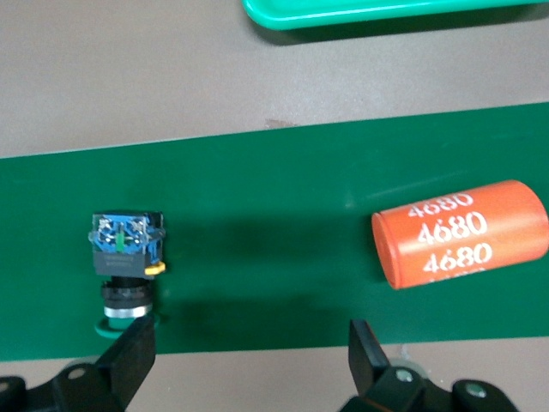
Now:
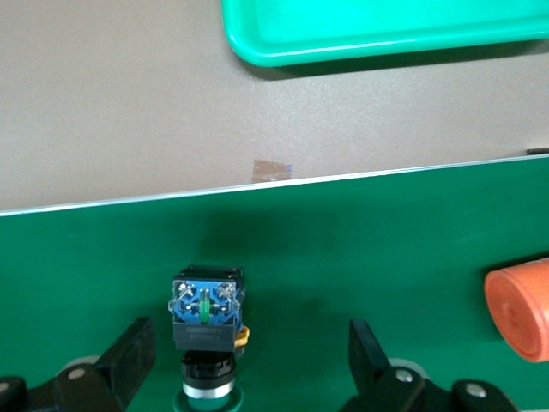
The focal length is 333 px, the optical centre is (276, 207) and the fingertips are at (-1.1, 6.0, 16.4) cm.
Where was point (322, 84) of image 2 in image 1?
[329, 49]
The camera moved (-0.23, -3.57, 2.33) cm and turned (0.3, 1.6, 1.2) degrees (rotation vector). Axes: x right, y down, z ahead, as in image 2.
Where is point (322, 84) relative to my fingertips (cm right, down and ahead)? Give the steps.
Same point in image 1: (329, 49)
Lens distortion: small
With the camera's turn undone = (329, 49) rotated by (-0.3, -1.6, -1.2) degrees = (316, 51)
Shift in y = 51 - 84 = -33 px
Pixels from centre = 51 - 207 = -156 px
Depth = (focal length * move down - pixels from centre * move ahead) / shift = (333 * (-3.57) - (-156) * 2.33) / (-33) = (-1188.81 - (-363.48)) / (-33) = -825.33 / (-33) = 25.0 cm
Right of the camera = (x - centre x) * depth / focal length = (322 - 276) * 25.0 / 333 = 3.5 cm
Down from the camera = (y - centre y) * depth / focal length = (84 - 207) * 25.0 / 333 = -9.2 cm
From the fingertips = (right, down, depth) - fingertips = (3.5, -9.2, 25.0) - (-1.1, 6.0, 16.4) = (4.6, -15.2, 8.6) cm
Is that point where the fingertips would close? no
